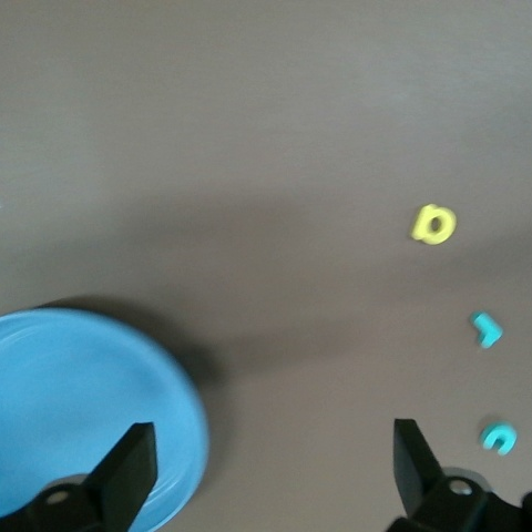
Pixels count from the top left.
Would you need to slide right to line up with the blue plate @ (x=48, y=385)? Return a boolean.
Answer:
false
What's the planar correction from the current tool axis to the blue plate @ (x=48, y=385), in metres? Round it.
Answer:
left by 0.18 and down by 0.04
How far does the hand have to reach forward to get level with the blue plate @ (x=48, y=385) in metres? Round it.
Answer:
0.15
